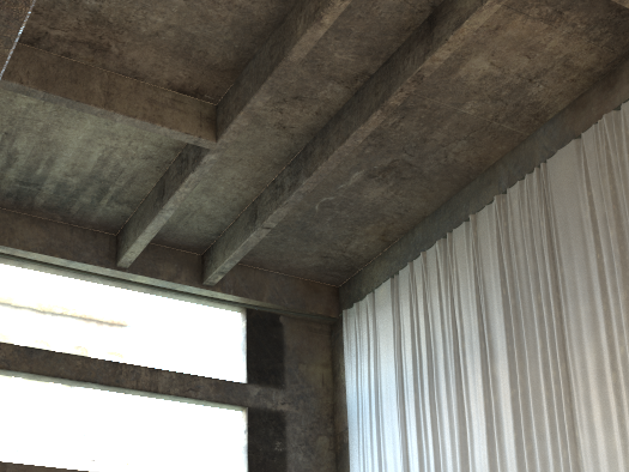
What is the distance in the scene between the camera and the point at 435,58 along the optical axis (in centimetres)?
1239

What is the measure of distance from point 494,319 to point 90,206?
6206mm

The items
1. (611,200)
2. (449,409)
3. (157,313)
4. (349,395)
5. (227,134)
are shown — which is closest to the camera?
(611,200)

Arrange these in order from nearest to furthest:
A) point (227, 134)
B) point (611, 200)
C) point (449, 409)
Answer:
point (611, 200) < point (227, 134) < point (449, 409)

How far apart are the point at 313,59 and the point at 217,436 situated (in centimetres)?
3165

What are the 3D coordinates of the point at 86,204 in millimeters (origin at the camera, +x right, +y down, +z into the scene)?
(-3323, -426, 16012)

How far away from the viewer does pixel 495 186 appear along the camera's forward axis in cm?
1515

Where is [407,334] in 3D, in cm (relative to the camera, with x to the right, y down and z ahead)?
(141, 148, 1595)

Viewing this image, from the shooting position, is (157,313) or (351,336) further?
(157,313)

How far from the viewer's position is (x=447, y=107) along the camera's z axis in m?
14.1

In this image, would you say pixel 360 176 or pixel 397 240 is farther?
pixel 397 240

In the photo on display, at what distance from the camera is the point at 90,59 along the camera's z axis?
1319cm

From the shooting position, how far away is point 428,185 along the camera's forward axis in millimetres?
15747

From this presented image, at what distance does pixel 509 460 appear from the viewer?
43.1ft

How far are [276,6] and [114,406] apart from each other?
3258 centimetres

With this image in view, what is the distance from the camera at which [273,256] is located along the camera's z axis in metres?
17.6

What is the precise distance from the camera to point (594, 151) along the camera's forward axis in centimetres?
1316

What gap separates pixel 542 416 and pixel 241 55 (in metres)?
5.66

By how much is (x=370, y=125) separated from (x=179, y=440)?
31761 mm

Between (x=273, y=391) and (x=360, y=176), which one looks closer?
(x=360, y=176)

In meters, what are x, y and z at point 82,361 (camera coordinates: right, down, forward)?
(-3.48, 1.87, 15.92)

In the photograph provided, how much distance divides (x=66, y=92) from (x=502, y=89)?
17.5ft

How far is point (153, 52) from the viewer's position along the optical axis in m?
13.1
